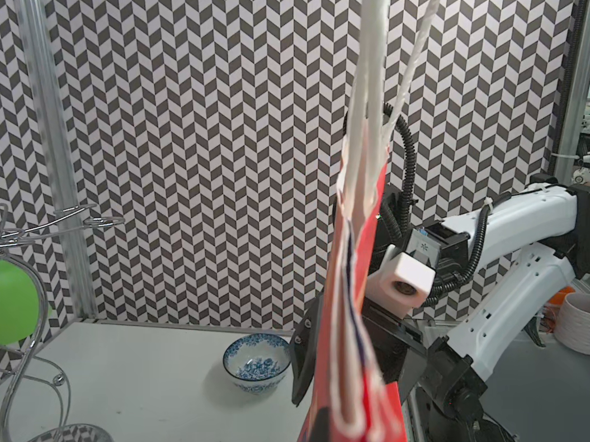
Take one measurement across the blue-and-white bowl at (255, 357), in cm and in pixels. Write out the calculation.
Real span: about 10.9 cm
Edges: (252, 333), (260, 393)
Apparent span = sqrt((260 - 252)^2 + (393 - 333)^2) = 61 px
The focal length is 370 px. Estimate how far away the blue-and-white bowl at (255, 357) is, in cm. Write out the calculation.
Distance from the camera = focal length * real span / apparent span = 370 * 10.9 / 61 = 66.1 cm
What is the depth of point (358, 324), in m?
0.074
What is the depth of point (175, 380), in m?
0.663
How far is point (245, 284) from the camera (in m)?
0.858
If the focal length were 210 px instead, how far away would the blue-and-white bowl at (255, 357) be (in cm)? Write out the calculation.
Distance from the camera = focal length * real span / apparent span = 210 * 10.9 / 61 = 37.5 cm
